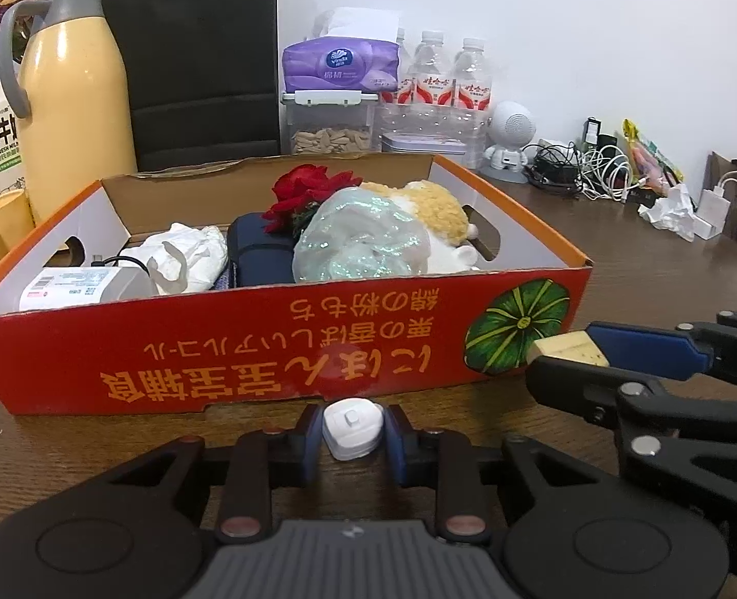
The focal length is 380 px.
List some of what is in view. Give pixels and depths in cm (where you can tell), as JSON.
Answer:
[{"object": "red cardboard box", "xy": [265, 352], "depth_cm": 15.2}, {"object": "block", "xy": [571, 349]}, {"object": "yellow thermos", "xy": [72, 100], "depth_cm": 25.0}, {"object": "small white cap", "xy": [353, 429], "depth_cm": 14.6}]

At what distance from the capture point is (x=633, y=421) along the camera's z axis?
8.0 cm

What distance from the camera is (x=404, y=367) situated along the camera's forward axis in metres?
0.176

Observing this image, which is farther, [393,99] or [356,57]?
[393,99]

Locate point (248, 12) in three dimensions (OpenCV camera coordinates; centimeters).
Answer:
(-13.7, -34.5, 34.6)

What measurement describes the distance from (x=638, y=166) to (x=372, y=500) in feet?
2.533

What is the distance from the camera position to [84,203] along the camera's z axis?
0.251 m

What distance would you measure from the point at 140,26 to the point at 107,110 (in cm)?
16.0

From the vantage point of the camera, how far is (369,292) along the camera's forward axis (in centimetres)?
14.5

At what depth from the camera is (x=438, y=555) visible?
1.97 inches

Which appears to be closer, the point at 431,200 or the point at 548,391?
the point at 548,391

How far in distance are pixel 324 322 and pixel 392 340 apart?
0.104ft

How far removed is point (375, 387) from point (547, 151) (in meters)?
0.577

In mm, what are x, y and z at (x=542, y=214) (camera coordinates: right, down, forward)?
(226, -111, 453)

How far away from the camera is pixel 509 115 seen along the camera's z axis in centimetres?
52.7

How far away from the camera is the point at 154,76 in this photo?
0.371 meters

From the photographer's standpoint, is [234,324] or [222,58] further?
[222,58]

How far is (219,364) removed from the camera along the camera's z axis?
0.494 feet
